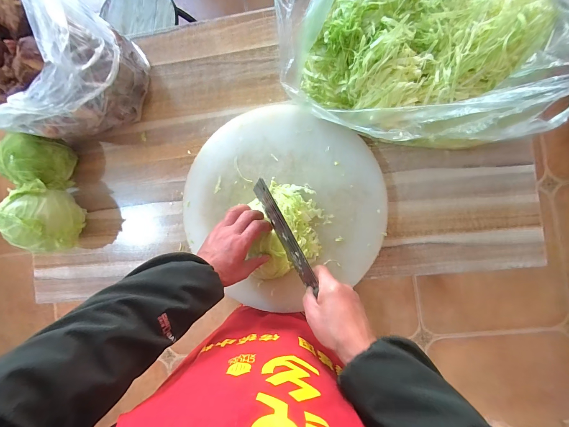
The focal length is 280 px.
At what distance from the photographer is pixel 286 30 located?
395 millimetres

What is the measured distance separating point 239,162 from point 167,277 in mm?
288

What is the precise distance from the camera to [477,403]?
1.366m

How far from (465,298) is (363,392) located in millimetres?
1219

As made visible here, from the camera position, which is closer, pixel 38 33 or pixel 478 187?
pixel 38 33

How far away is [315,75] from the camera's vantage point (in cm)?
52.0

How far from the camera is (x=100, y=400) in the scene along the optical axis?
26.9cm

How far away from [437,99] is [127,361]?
55.6cm

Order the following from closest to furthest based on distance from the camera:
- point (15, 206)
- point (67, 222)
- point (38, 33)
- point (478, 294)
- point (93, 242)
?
point (38, 33) → point (15, 206) → point (67, 222) → point (93, 242) → point (478, 294)

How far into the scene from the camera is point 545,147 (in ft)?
3.841

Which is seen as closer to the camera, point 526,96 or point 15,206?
point 526,96

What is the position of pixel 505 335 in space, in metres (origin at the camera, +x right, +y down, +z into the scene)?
(0.982, 0.541, 1.246)

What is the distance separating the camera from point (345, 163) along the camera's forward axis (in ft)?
1.794

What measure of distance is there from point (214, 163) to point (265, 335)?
13.95 inches

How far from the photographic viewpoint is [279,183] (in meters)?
0.561

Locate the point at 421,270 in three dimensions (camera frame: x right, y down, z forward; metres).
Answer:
(0.274, 0.114, 0.558)

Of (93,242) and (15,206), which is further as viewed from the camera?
(93,242)

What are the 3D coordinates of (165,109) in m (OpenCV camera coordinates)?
(-0.270, -0.236, 0.636)

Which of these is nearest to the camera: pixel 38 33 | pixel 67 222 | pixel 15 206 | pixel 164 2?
pixel 38 33

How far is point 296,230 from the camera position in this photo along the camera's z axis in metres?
0.528

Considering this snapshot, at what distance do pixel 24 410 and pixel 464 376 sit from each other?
1.685 m

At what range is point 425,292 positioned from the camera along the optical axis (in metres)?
1.322

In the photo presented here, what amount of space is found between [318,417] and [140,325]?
21.1 cm
